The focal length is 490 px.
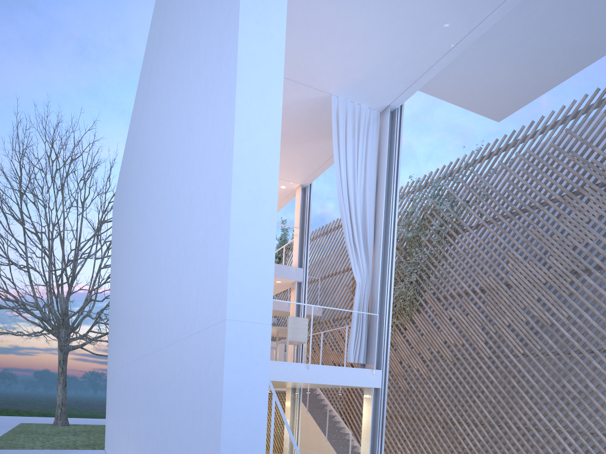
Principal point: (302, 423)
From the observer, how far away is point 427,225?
20.7ft

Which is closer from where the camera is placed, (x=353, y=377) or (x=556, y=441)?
(x=353, y=377)

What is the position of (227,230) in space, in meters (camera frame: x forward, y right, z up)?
(1.91, -0.30, 0.75)

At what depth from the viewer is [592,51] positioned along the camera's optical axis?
3.84 meters

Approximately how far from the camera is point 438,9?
325 cm

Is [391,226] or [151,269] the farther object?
[391,226]

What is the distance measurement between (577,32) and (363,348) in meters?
2.83

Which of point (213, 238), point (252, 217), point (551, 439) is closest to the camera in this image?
point (252, 217)

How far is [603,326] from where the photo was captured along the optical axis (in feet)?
14.8

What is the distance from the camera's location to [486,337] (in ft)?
18.1

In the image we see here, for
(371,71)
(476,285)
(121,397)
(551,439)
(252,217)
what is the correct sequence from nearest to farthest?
(252,217) → (371,71) → (551,439) → (476,285) → (121,397)

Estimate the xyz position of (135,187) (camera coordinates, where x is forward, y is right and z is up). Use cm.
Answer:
(513, -176, 248)

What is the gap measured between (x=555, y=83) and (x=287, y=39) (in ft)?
7.89

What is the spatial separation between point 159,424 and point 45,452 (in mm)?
5863

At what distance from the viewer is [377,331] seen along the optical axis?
450cm

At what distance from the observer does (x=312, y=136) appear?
490cm

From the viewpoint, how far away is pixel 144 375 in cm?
410

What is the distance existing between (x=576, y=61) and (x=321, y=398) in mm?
5395

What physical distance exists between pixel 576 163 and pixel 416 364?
8.89 feet

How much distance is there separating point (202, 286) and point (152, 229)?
1.99 meters

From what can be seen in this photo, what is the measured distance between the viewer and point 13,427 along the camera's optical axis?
12.5m

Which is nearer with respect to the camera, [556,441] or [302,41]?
[302,41]

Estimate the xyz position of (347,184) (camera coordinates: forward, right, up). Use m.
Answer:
(4.35, 0.39, 2.13)
